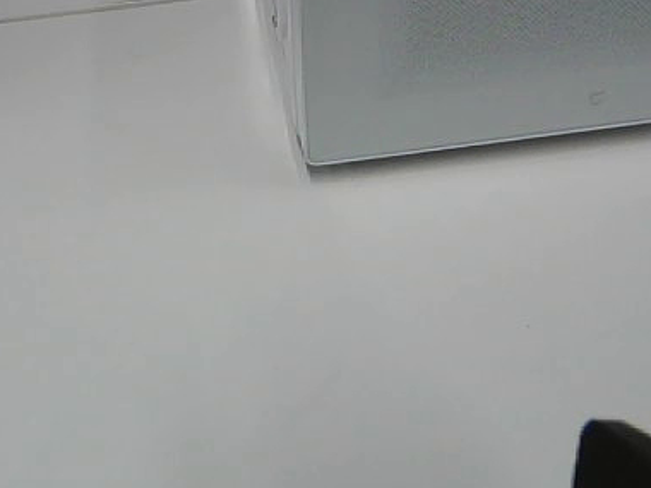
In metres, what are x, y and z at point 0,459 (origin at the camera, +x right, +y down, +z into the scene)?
(-0.160, 0.106, 0.402)

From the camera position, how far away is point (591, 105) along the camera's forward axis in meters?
0.514

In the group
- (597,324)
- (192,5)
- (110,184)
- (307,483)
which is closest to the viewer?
(307,483)

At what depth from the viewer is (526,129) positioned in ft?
1.707

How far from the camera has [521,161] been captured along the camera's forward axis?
0.527 meters

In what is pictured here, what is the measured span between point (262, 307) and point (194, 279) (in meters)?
0.046

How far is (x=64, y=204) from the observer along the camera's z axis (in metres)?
0.525

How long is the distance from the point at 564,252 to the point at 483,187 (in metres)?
0.064

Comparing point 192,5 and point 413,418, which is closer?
point 413,418

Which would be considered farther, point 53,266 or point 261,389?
point 53,266

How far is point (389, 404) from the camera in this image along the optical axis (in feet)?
1.368

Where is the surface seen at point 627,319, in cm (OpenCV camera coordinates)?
(15.1, 3.8, 44.5)

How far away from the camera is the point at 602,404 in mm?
413

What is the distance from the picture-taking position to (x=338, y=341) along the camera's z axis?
444mm

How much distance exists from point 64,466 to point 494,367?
8.54 inches

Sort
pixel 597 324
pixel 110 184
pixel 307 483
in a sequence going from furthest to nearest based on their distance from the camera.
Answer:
1. pixel 110 184
2. pixel 597 324
3. pixel 307 483

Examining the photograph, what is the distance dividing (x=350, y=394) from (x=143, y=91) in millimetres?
294

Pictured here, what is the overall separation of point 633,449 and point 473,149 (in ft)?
1.433

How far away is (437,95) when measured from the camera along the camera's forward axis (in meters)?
0.486

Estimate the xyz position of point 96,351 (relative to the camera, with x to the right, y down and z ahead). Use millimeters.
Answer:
(-123, 58, 445)

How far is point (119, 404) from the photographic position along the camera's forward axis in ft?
1.384

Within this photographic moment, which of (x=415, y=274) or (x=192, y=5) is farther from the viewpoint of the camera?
(x=192, y=5)

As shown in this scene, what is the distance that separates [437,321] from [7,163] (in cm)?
30.7
